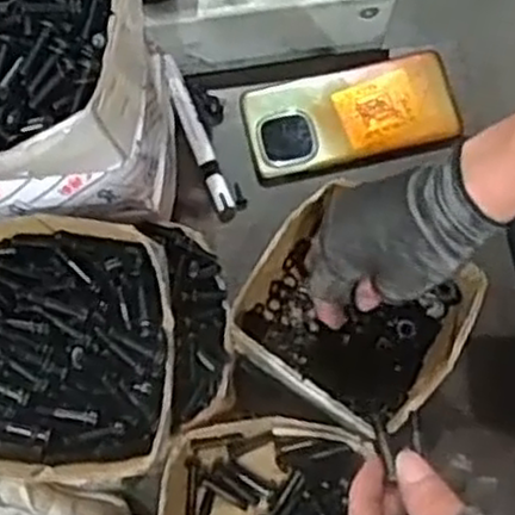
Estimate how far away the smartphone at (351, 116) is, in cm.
68.3
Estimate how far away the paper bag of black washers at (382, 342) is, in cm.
60.3
